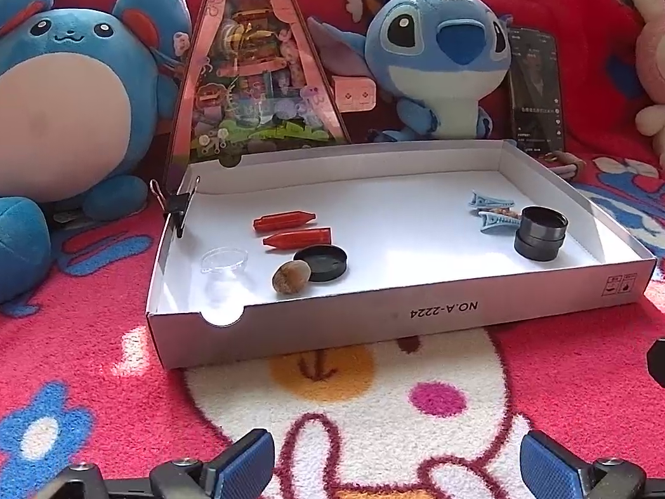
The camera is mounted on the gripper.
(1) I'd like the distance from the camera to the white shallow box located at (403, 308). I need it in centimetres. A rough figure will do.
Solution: 24 cm
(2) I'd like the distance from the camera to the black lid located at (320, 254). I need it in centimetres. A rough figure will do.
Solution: 30 cm
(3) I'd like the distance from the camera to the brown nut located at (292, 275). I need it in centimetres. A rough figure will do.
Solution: 26 cm
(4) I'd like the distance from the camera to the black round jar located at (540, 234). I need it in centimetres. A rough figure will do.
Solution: 31 cm
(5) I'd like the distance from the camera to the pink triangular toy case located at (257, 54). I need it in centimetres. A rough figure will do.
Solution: 36 cm
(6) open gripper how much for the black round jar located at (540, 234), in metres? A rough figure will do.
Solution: 0.03 m
